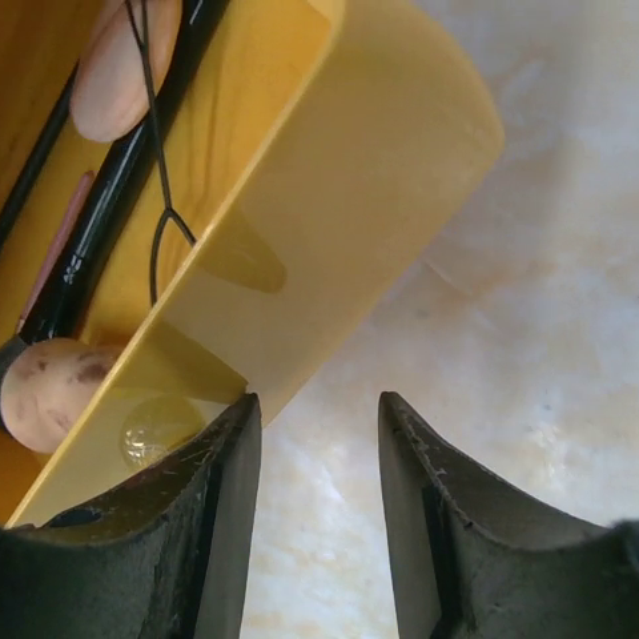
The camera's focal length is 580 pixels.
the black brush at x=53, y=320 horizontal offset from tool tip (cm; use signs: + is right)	-10.8
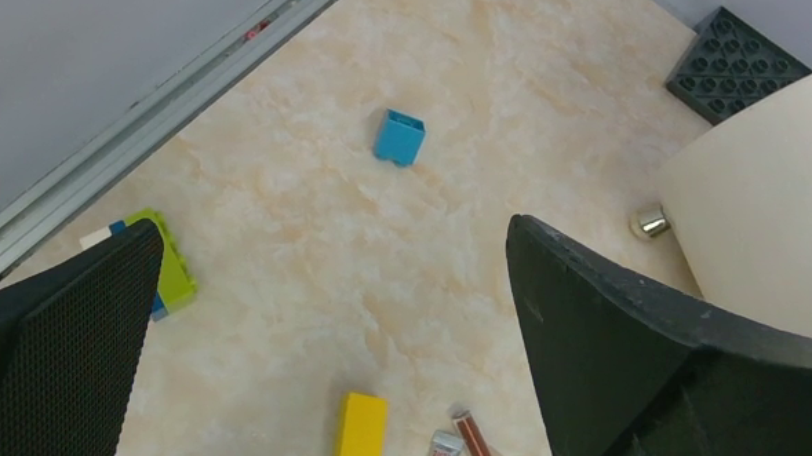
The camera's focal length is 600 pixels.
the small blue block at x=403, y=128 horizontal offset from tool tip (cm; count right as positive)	5.2
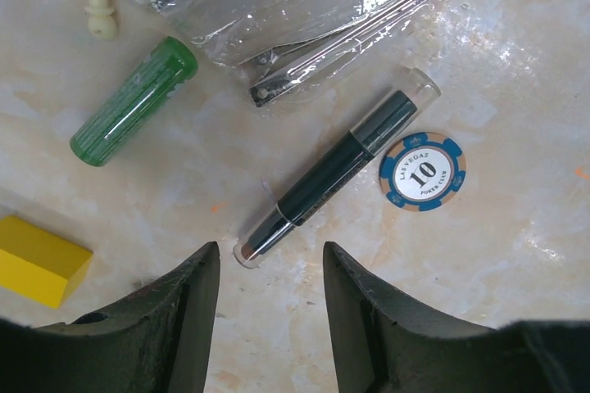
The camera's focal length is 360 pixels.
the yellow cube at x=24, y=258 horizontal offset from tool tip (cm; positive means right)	-12.8
